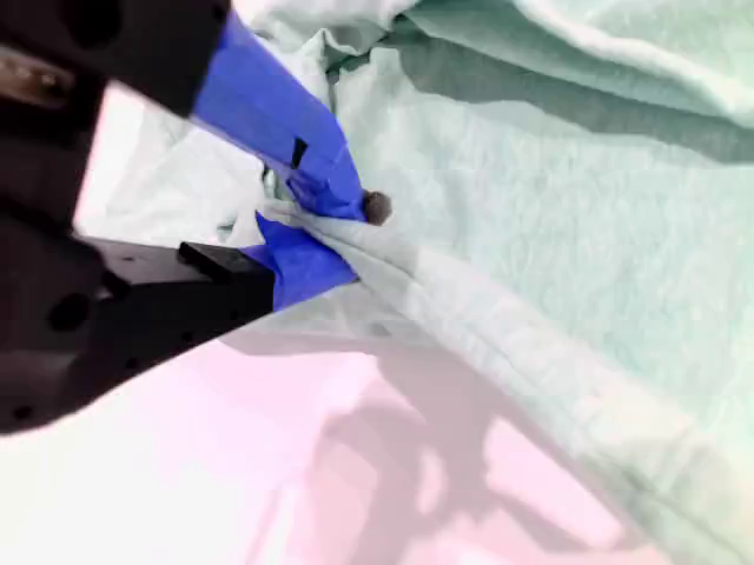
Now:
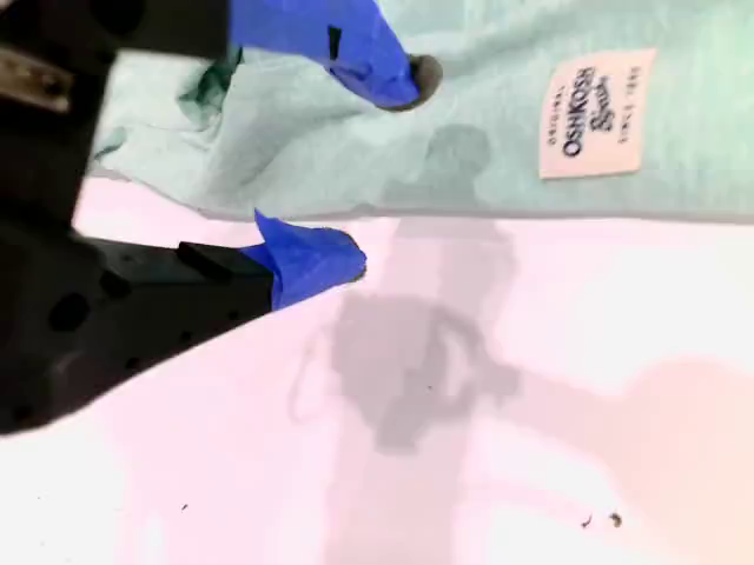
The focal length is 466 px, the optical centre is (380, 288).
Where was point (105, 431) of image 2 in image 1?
[53, 542]
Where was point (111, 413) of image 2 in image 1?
[65, 521]
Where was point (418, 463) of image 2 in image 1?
out of view
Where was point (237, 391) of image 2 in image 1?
[219, 516]
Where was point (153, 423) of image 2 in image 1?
[113, 540]
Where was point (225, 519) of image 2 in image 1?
out of view
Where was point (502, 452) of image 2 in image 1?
out of view
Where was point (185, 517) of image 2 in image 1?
out of view
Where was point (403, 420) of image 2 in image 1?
out of view
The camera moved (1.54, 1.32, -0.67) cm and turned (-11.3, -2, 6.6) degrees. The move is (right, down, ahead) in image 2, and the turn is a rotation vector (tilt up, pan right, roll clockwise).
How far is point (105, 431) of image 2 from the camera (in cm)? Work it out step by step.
Same point in image 1: (53, 542)
Lens distortion: small
Without the rotation = (53, 542) rotated by (11.3, 2, -6.6) degrees = (126, 459)
Disparity in y = 459 − 431 = 28 px
Pixels from centre = 459 − 288 = 171 px
Depth = (focal length × move down − pixels from centre × move ahead) / disparity = (466 × 1.32 − 171 × (-0.67)) / 28 = (615.12 − (-114.57)) / 28 = 729.69 / 28 = 26.1 cm
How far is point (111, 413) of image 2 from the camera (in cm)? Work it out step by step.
Same point in image 1: (65, 521)
Lens distortion: small
Without the rotation = (65, 521) rotated by (11.3, 2, -6.6) degrees = (132, 441)
Disparity in y = 441 − 413 = 28 px
Pixels from centre = 441 − 288 = 153 px
Depth = (focal length × move down − pixels from centre × move ahead) / disparity = (466 × 1.32 − 153 × (-0.67)) / 28 = (615.12 − (-102.51)) / 28 = 717.63 / 28 = 25.6 cm
